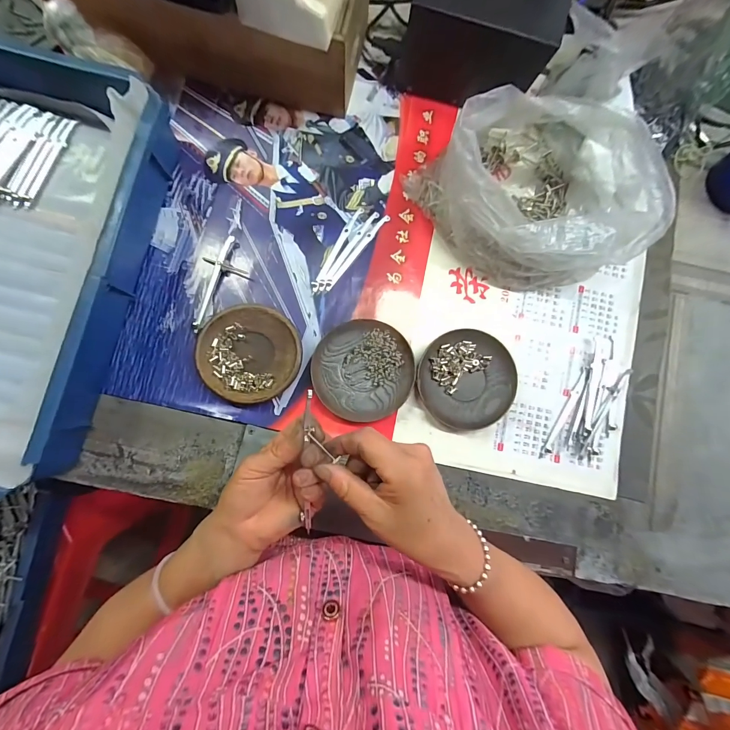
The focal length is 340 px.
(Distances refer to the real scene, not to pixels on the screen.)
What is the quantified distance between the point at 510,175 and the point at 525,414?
30.8 centimetres

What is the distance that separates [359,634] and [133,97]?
514 mm

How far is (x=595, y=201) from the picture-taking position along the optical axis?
395 mm

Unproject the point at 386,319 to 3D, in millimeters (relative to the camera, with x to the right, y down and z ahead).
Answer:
(26, -56, 410)

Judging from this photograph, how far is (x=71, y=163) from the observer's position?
15.65 inches

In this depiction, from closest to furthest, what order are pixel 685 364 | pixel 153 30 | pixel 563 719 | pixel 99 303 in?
pixel 563 719, pixel 99 303, pixel 153 30, pixel 685 364

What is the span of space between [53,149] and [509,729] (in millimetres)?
691

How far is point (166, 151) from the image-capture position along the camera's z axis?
380mm

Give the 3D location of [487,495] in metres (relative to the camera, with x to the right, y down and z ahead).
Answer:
(0.144, 0.153, 0.395)

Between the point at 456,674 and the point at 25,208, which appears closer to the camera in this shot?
the point at 456,674

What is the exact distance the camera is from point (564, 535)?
395mm

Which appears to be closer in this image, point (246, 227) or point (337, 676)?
point (337, 676)

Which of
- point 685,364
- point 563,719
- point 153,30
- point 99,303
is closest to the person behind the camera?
point 563,719

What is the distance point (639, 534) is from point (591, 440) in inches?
4.86

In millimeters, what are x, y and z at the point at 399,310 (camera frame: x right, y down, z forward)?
(43, -67, 415)

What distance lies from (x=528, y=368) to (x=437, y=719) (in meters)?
0.34

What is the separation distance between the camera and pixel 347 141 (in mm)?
425

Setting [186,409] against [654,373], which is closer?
[186,409]

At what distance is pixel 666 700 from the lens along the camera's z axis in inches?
31.23

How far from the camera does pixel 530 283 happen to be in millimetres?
413

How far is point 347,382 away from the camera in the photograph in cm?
39.3

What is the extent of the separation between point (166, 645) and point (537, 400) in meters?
0.42

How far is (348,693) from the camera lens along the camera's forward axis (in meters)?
0.22
